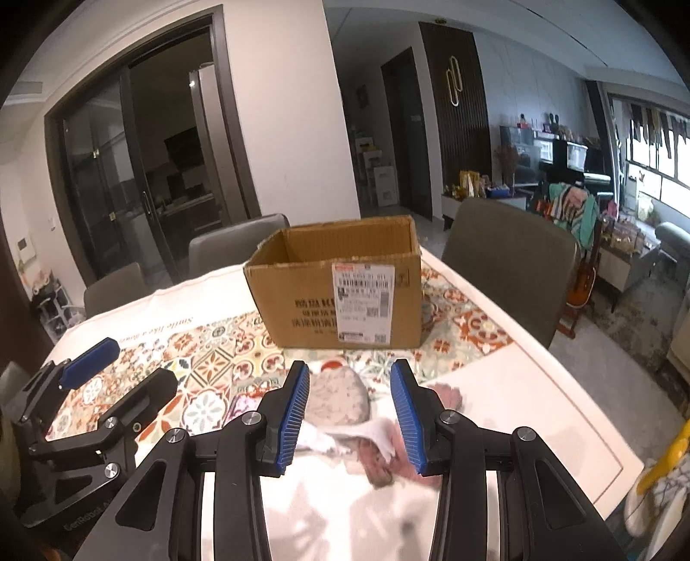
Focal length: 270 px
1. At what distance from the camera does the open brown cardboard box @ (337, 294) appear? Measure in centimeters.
Approximately 33.5 centimeters
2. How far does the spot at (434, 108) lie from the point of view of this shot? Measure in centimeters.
Approximately 201.0 centimeters
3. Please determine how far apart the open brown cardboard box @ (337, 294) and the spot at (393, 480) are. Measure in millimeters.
Approximately 230 millimeters
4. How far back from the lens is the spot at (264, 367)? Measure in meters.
Approximately 0.391 meters
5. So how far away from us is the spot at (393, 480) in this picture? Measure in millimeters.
Approximately 223 millimeters
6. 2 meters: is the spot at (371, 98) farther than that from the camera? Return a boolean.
True
